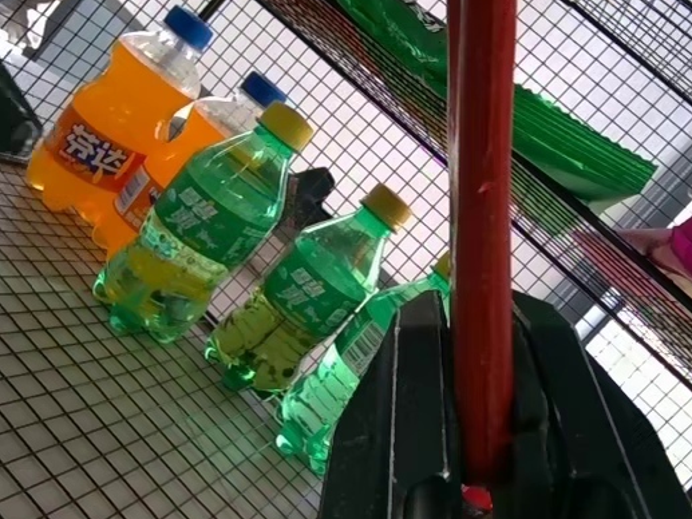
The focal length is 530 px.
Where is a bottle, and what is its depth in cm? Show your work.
Position in the image: (220, 208)
Edges: (121, 329), (296, 113)
Span in pixels = sqrt((296 - 121)^2 + (329 - 113)^2) = 278 px
Physical span: about 15.9 cm
Distance = focal length * physical span / span in pixels = 530 * 15.9 / 278 = 30.3 cm
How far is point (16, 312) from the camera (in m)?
0.253
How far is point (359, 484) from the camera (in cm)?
5.9
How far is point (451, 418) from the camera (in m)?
0.066
